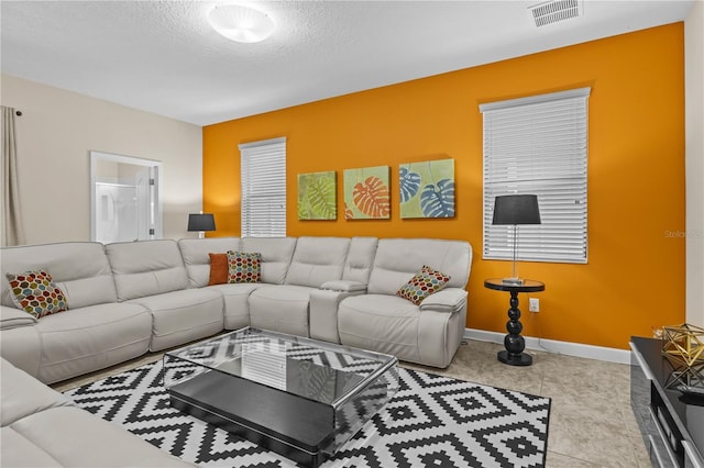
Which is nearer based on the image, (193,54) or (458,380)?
(458,380)

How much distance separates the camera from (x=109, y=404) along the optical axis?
91.4 inches

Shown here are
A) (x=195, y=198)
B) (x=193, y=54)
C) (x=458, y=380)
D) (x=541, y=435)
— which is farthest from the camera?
(x=195, y=198)

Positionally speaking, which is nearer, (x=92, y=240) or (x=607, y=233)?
(x=607, y=233)

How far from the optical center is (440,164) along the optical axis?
3.79 metres

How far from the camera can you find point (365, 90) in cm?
432

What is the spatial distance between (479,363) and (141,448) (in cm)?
263

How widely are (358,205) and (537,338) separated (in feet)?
7.63

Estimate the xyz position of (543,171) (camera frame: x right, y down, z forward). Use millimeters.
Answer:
(1766, -572, 3346)

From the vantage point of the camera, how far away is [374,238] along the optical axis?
4.00 meters

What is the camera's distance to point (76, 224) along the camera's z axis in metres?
4.32

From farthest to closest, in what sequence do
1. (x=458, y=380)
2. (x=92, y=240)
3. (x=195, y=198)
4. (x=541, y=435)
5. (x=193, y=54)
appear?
(x=195, y=198) > (x=92, y=240) > (x=193, y=54) > (x=458, y=380) > (x=541, y=435)

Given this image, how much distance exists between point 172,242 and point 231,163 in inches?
70.6

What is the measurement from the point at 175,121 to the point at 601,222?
5.52m

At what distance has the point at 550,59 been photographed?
3328 mm

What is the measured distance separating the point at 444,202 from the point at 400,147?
0.83m

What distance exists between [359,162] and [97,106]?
3.31 meters

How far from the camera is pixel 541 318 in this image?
338 centimetres

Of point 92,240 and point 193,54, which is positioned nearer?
point 193,54

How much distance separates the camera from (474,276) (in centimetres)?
370

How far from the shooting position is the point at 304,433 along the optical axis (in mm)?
1837

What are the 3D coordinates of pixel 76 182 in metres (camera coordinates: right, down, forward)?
(-3.27, -0.61, 4.31)

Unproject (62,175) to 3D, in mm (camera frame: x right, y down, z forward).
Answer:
(-3344, -679, 4195)
